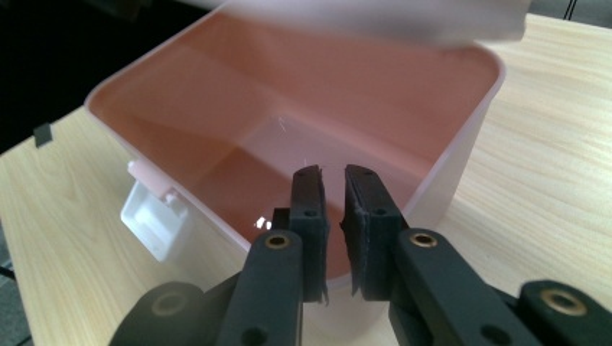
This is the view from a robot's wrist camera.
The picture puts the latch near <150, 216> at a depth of sixteen centimetres.
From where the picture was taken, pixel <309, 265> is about eight centimetres away.
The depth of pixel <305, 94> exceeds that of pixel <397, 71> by nine centimetres.
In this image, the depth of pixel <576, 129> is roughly twenty-seven centimetres.
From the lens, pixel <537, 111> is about twenty-nine centimetres away.
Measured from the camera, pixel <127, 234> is twenty-nine centimetres away.
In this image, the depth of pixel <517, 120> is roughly twenty-nine centimetres.
